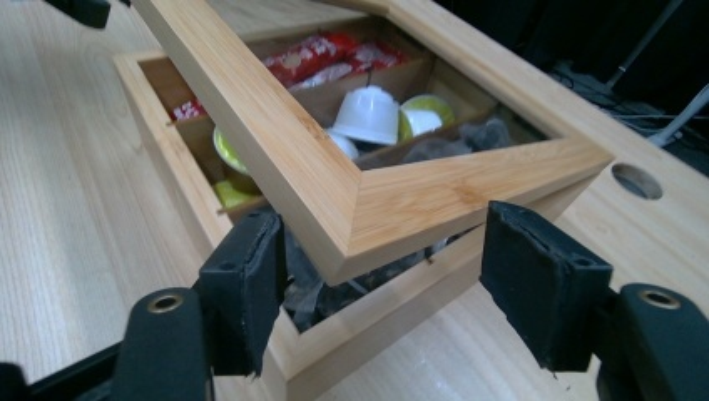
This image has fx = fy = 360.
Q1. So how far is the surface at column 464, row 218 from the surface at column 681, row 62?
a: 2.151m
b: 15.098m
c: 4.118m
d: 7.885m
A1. a

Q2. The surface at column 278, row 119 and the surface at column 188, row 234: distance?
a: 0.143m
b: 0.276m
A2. a

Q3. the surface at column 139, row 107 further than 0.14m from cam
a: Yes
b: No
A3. a

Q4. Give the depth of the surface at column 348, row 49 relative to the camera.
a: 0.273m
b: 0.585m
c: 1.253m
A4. a

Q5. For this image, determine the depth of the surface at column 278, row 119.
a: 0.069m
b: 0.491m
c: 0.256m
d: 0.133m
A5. d

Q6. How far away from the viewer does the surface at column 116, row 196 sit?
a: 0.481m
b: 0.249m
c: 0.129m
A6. b

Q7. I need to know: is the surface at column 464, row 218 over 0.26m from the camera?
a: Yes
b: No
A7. b

